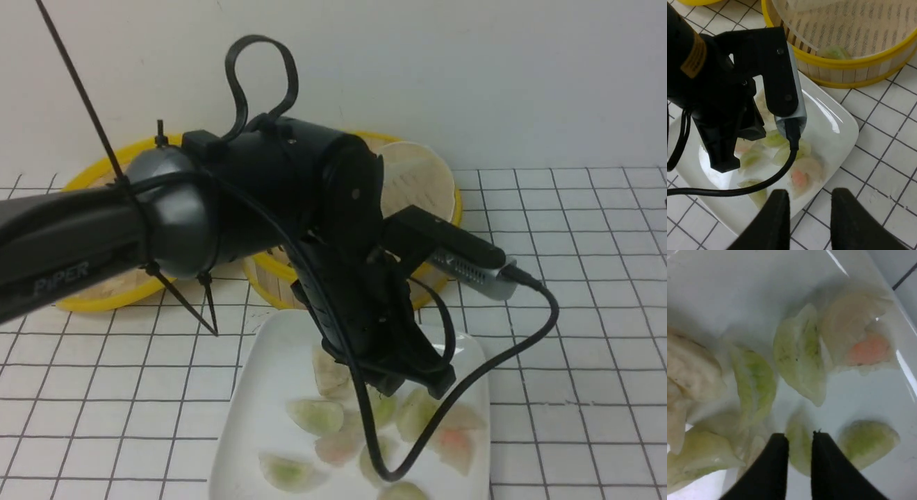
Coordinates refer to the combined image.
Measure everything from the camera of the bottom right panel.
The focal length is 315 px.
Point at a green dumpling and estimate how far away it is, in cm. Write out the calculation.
Location: (798, 451)
Endpoints: (794, 414), (804, 474)
Size in pixels = sqrt((804 - 794)^2 + (474 - 414)^2) = 61 px
Actual size: about 4.0 cm
Distance from the camera = focal length * actual size / size in pixels = 315 * 4.0 / 61 = 20.7 cm
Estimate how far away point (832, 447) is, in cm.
10.1
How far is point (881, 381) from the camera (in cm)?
20.4
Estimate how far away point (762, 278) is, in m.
0.184
